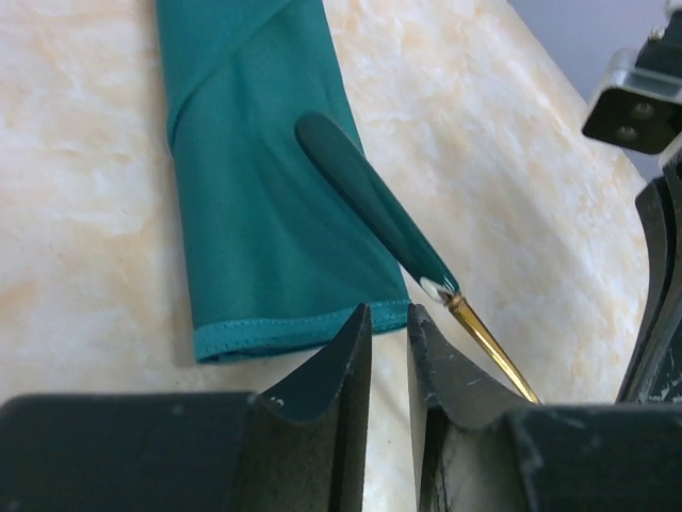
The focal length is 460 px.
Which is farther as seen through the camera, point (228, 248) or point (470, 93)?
point (470, 93)

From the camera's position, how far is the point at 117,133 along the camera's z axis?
0.170 metres

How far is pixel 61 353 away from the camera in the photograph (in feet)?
0.451

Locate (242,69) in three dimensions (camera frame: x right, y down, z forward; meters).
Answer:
(-0.039, -0.074, 0.188)

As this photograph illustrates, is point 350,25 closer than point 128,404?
No

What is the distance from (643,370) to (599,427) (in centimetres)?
15.2

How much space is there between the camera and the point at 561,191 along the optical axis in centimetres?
31.1

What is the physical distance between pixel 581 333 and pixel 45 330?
0.854 feet

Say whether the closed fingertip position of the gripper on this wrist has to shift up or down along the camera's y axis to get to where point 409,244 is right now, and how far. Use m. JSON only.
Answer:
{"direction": "up", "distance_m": 0.023}

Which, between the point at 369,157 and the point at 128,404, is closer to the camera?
the point at 128,404

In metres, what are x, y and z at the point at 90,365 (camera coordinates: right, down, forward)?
(-0.072, 0.031, 0.140)

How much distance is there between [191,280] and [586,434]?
141 millimetres

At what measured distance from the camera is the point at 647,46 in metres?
0.177

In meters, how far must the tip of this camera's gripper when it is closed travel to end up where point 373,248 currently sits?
0.038

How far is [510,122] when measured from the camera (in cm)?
31.0

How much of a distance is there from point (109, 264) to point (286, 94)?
9.7 centimetres

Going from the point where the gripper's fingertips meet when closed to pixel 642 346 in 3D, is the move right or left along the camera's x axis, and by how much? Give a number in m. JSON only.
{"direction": "right", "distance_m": 0.096}

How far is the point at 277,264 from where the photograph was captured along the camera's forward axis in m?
0.165

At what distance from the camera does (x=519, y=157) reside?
299 mm

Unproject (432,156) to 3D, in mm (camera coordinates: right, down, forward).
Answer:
(51, -56, 253)

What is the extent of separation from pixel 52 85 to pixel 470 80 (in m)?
0.238

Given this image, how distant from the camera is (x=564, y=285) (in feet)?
0.892

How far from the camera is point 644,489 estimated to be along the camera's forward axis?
0.027m

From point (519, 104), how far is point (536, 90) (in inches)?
1.48

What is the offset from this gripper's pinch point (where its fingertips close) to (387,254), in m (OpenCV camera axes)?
(0.002, -0.020, 0.032)

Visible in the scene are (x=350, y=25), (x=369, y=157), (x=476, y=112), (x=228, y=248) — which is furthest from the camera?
(x=476, y=112)

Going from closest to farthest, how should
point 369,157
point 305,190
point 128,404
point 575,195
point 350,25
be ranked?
point 128,404 < point 305,190 < point 369,157 < point 350,25 < point 575,195
